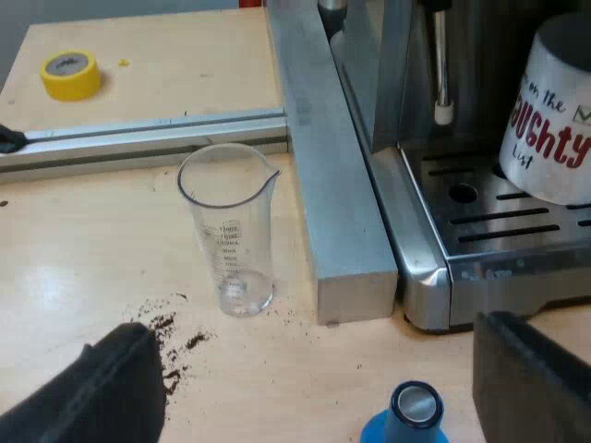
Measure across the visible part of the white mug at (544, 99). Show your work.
Physical size ≈ 11.1 cm
Edges: (544, 22), (544, 200)
Size in pixels = 200 − 22 = 178 px
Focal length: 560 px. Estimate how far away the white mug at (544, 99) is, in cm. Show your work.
Depth = focal length × physical size / size in pixels = 560 × 11.1 / 178 = 34.9 cm
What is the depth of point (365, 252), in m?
0.35
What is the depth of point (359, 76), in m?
0.44
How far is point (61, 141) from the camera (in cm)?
47.7
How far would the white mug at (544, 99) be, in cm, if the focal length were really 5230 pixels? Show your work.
Depth = focal length × physical size / size in pixels = 5230 × 11.1 / 178 = 326.1 cm
